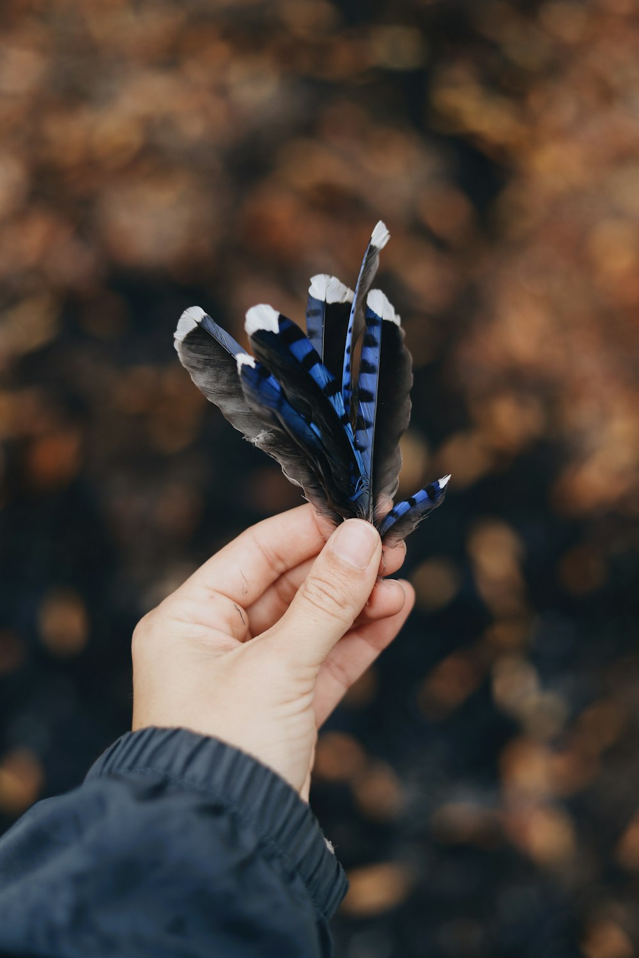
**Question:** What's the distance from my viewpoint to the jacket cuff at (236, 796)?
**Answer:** 269 millimetres

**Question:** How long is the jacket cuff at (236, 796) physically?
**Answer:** 95 millimetres

